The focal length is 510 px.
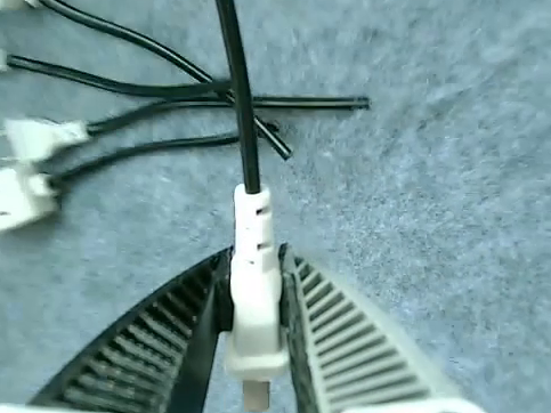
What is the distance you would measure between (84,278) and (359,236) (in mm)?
154

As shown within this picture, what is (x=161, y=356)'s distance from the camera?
0.092 metres

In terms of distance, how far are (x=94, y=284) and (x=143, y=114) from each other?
10.4 cm

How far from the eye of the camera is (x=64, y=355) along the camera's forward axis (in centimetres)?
30.4

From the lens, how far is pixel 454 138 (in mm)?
187

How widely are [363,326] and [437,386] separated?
0.018 meters

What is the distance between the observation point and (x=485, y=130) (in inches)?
7.20

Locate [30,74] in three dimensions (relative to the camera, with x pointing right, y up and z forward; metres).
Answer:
(-0.116, 0.062, 0.241)

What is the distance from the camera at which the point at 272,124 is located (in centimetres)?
20.7

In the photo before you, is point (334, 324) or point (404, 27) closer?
point (334, 324)

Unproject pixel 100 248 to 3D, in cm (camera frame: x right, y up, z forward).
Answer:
(-9.0, -2.1, 26.5)

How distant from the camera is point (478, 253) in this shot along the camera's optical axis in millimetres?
200

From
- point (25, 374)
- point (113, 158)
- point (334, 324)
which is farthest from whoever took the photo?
point (25, 374)

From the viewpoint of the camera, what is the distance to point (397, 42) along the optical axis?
0.181m

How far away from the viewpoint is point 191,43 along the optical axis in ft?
0.674

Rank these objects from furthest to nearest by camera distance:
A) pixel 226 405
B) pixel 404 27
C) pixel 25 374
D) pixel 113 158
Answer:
pixel 25 374
pixel 226 405
pixel 113 158
pixel 404 27

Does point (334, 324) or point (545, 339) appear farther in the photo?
point (545, 339)

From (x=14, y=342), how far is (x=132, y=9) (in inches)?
8.69

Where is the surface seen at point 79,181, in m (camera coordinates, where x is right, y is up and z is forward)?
(-0.098, 0.012, 0.254)

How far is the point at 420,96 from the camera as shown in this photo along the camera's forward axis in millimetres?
186

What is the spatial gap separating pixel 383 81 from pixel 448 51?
2.4 centimetres

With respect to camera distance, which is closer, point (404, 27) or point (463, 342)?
point (404, 27)

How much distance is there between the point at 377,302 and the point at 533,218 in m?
0.070
